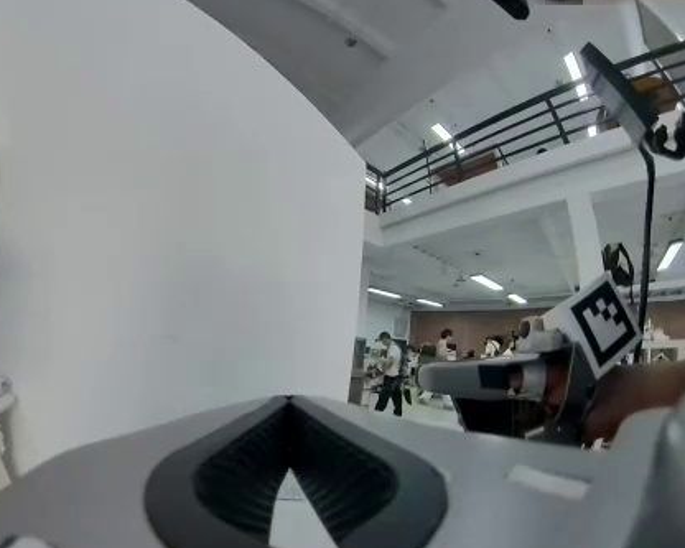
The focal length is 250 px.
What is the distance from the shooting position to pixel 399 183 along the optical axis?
3.790 m

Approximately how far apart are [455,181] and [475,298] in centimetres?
428.9

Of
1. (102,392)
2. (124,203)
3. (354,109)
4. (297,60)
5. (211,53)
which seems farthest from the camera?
(354,109)

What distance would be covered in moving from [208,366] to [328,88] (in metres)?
5.486

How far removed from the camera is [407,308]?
6248mm

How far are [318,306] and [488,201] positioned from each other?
2.424 metres

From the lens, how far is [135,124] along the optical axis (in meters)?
0.608

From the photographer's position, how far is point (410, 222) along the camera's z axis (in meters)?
3.240

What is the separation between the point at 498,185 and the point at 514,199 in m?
0.220

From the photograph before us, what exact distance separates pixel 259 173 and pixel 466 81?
4996 mm

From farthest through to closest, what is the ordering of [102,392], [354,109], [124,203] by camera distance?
[354,109], [124,203], [102,392]

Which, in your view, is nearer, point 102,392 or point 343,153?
point 102,392

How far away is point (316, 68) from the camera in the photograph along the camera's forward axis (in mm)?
3988

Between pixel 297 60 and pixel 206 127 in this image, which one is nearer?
pixel 206 127

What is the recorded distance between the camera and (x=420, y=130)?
505.7 cm

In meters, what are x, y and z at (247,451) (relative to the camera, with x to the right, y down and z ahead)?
(-0.030, 0.061, 0.070)

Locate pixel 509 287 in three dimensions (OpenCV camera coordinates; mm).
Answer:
(3842, 277, 5410)

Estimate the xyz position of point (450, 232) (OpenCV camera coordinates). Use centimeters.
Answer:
(129.2, -48.7, 294.7)

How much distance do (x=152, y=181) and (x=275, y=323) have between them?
0.661 m

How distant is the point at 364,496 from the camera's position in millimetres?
62

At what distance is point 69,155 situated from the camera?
18.09 inches

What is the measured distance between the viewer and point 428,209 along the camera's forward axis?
2997 mm

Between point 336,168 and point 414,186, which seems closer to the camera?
point 336,168
